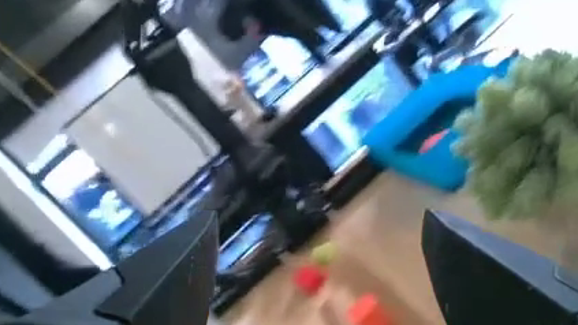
Q1. Estimate how far the surface at [254, 144] lies from the surface at [327, 156] in the physical scene. [cm] A rough figure will do. Just the number.
A1. 37

Q2. In the actual world, the surface at [79, 14] is how far from the surface at [60, 71], in cm? A rough figure will do. Just the number.
A2. 43

Q3. Estimate depth: the surface at [483, 217]. [cm] A rough figure will do. Just the number.
A3. 47

Q4. What's the depth of the surface at [327, 156] in this frame, in cm? A rough figure will do. Just the number.
A4. 108

Q5. What's the z-distance of the surface at [79, 14] from the camera, in cm? A rough figure will do. Just the number.
A5. 310

Q6. Which is further off, the surface at [60, 71] or the surface at [254, 144]?
A6. surface at [60, 71]

Q7. Given 100 centimetres, is the surface at [525, 8] nearer the camera than that?
A7. No

Q8. So how far away from us is the surface at [123, 105] in this picture, in cm? A rough figure will do. Just the number.
A8. 325

